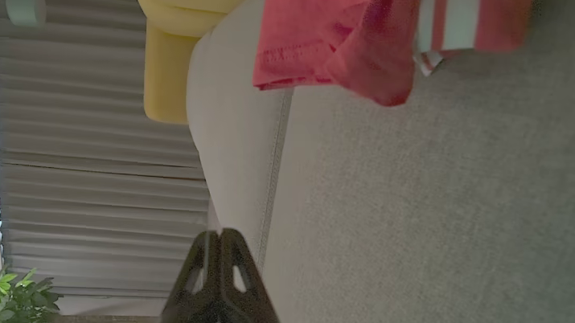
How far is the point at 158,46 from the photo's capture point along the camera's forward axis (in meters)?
2.613

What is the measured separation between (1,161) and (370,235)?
4056 mm

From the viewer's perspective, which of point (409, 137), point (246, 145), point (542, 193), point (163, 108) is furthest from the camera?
point (163, 108)

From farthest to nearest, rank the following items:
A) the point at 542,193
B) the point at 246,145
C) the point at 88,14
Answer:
the point at 88,14
the point at 246,145
the point at 542,193

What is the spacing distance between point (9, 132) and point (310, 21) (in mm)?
3951

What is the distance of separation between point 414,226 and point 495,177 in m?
0.044

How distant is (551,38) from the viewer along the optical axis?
0.472 ft

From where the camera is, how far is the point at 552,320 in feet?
0.421

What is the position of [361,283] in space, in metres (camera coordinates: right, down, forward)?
(0.040, 0.067, 0.220)

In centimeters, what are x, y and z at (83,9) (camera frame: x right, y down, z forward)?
(-170.0, -128.8, 322.5)

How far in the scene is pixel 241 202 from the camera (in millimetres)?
685

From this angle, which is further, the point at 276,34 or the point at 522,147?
the point at 276,34

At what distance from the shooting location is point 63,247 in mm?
3584

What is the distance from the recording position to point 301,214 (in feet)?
1.043

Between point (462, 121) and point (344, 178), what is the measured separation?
0.303 feet

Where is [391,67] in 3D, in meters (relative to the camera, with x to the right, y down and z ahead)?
(0.034, -0.031, 0.146)

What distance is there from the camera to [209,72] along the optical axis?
1300mm

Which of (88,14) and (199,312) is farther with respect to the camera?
(88,14)

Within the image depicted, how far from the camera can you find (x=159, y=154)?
3639 mm

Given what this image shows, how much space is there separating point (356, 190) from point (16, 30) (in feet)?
12.650

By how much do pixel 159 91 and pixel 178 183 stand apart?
1.248m

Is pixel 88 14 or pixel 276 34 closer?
pixel 276 34

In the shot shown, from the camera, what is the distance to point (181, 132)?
3.627 meters
